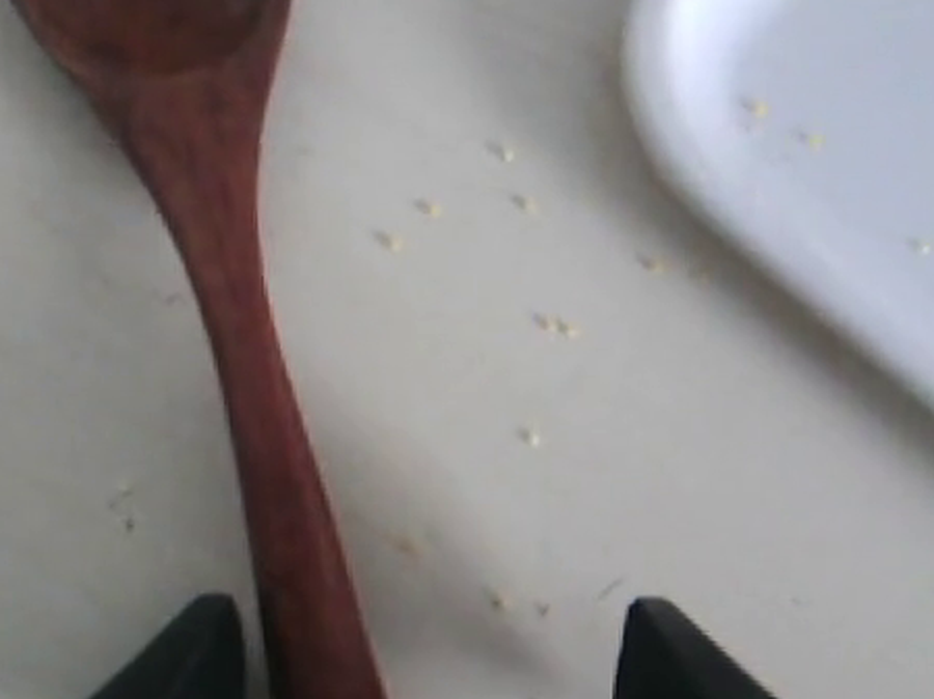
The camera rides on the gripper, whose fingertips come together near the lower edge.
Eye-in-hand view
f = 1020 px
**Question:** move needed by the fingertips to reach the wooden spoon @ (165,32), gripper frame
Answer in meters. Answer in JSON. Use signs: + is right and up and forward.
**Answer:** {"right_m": -0.037, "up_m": 0.070, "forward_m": 0.048}

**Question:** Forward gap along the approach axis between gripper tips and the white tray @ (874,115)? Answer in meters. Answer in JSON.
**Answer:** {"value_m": 0.061}

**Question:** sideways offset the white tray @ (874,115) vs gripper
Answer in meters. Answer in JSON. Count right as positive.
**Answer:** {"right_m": 0.068}

